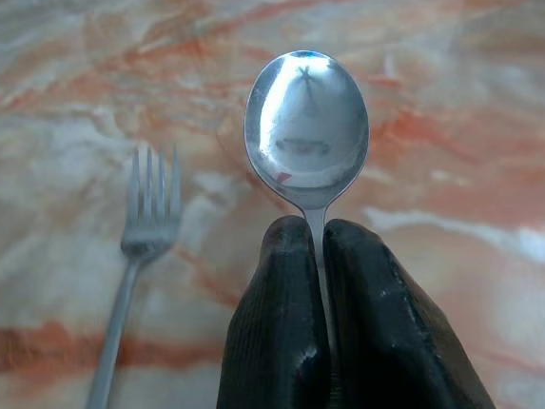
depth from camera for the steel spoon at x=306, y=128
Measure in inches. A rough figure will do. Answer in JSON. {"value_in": 5}
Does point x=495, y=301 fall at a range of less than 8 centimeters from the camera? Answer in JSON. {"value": false}
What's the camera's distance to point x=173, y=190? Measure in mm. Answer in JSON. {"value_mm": 151}
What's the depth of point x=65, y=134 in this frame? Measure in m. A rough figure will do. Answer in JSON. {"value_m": 0.19}
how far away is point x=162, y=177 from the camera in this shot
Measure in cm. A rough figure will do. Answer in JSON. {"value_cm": 16}
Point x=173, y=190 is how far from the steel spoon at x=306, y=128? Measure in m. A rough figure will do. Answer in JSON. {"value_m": 0.06}
